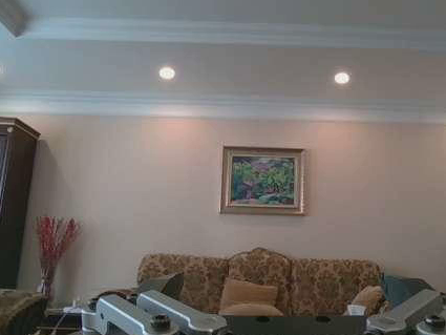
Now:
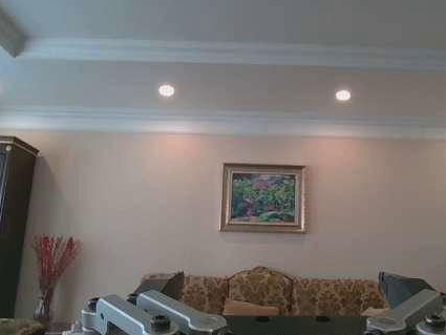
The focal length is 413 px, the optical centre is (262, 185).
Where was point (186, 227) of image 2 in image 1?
[186, 209]
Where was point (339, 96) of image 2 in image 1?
[338, 79]
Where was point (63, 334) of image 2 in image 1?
[64, 310]
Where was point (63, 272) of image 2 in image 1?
[64, 253]
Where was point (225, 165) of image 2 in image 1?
[224, 148]
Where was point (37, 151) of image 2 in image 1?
[38, 134]
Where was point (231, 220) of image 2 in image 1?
[231, 202]
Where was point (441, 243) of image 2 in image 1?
[439, 225]
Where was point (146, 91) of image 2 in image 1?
[146, 74]
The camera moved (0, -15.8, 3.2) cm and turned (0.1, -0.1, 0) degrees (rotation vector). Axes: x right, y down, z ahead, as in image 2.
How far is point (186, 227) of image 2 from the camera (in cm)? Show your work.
In image 1: (186, 209)
Lens distortion: small
Corrected for the turn = (186, 209) rotated by (-0.1, 0.1, 0) degrees = (187, 210)
Disparity in y = 210 - 227 = -17 px
Pixels from centre = 210 - 185 = 25 px
Depth = (focal length · move down - pixels from centre · move ahead) / disparity = (413 · (-15.8) - 25 · 3.2) / (-17) = (-6525.4 - 80) / (-17) = -6605.4 / (-17) = 388.6 cm
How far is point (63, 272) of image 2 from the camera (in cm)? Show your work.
In image 1: (64, 253)
Lens distortion: small
Corrected for the turn = (64, 253) rotated by (-0.1, 0.1, 0) degrees = (65, 254)
Disparity in y = 254 - 272 = -18 px
Pixels from centre = 254 - 185 = 69 px
Depth = (focal length · move down - pixels from centre · move ahead) / disparity = (413 · (-15.8) - 69 · 3.2) / (-18) = (-6525.4 - 220.8) / (-18) = -6746.2 / (-18) = 374.8 cm
